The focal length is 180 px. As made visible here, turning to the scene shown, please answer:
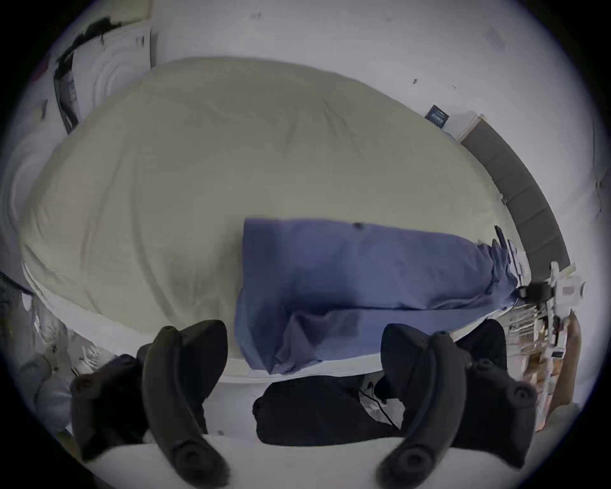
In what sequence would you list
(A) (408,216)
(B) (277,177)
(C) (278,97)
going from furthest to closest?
(C) (278,97) → (A) (408,216) → (B) (277,177)

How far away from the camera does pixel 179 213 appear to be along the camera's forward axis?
167 millimetres

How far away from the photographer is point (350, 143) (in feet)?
0.977

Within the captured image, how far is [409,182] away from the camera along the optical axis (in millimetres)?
304

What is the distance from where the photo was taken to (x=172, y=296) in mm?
139

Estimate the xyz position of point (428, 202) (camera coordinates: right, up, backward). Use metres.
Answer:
(0.245, 0.085, -0.301)

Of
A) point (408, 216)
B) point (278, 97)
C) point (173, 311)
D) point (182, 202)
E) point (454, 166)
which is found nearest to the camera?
point (173, 311)

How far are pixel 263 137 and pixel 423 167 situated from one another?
0.376 m

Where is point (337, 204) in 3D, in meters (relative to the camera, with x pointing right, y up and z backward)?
(0.040, 0.053, -0.227)

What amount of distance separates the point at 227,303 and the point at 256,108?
0.343 m

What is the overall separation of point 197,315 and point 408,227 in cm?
29.8

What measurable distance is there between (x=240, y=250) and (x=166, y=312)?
10.0 cm

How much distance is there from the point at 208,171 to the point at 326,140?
0.200m

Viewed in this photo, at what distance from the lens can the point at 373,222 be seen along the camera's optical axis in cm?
23.3

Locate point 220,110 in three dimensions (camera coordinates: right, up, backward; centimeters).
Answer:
(-16.1, 25.4, -25.2)

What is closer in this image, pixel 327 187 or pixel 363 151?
pixel 327 187

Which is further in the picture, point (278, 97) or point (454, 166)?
point (454, 166)

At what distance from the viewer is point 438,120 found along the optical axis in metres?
0.852

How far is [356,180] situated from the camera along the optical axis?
25.7cm

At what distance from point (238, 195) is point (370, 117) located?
0.446 m

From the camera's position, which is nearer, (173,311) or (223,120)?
(173,311)

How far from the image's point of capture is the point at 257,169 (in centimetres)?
21.6

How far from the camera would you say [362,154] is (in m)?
0.292
